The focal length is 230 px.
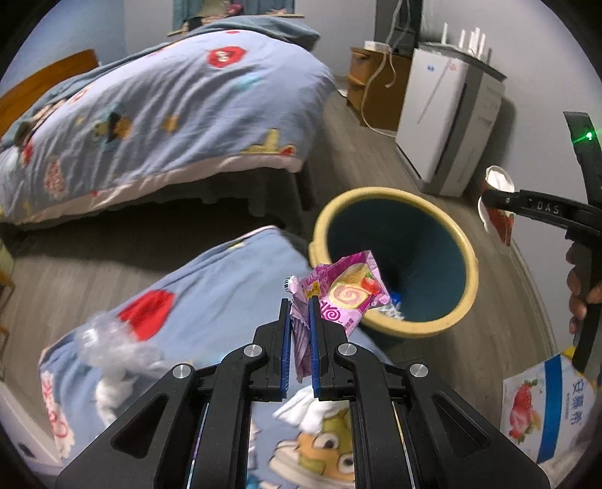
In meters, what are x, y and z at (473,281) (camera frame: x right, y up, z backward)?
(0.249, -0.047, -0.265)

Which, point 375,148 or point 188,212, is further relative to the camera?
point 375,148

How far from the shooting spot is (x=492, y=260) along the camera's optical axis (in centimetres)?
62.5

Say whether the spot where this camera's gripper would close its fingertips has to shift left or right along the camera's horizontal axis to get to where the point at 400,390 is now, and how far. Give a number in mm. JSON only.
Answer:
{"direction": "right", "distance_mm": 32}

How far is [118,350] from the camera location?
0.573ft

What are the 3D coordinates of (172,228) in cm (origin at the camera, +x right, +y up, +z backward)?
(-41.3, 6.5, -65.8)

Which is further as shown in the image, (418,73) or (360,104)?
(360,104)

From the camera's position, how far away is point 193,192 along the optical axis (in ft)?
1.620

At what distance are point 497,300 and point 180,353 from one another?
32.33 inches

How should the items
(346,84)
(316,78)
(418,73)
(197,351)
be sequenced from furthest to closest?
(346,84), (418,73), (316,78), (197,351)

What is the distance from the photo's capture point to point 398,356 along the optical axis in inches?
17.71

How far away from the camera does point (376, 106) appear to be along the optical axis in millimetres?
1103

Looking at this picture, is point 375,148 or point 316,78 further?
point 375,148

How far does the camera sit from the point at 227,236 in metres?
0.648

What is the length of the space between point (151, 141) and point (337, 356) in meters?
0.511

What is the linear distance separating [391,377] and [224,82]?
43.5 centimetres

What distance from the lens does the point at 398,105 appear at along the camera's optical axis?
1.069m

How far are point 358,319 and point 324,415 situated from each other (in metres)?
0.135

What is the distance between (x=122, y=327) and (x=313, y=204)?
1.629 feet

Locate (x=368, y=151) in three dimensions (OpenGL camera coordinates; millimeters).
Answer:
(326, 470, -1019)

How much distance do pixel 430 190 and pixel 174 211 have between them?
96.7cm

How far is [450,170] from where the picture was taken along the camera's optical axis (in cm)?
73.1

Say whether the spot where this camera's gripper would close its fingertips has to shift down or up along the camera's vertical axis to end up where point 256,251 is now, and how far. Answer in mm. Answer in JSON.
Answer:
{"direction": "up", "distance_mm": 30}

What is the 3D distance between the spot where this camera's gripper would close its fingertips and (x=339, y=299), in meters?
0.029

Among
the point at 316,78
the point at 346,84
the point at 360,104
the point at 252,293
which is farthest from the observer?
the point at 346,84

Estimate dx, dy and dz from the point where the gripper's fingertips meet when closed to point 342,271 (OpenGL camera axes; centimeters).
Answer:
(2.9, 1.9, -3.1)

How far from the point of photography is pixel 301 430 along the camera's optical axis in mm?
185
